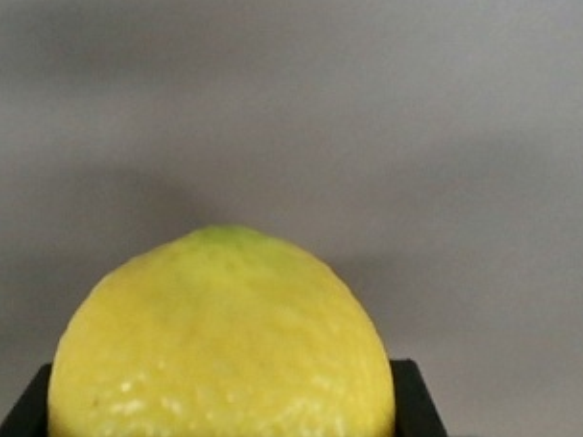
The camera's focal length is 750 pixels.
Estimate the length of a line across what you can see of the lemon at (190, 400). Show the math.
Physical size ≈ 5.9 cm
Edges: (48, 400), (392, 400)
Apparent size = 392 - 48 = 344 px
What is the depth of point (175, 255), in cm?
13.9
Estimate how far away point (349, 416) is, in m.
0.119
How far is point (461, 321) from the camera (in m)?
0.207
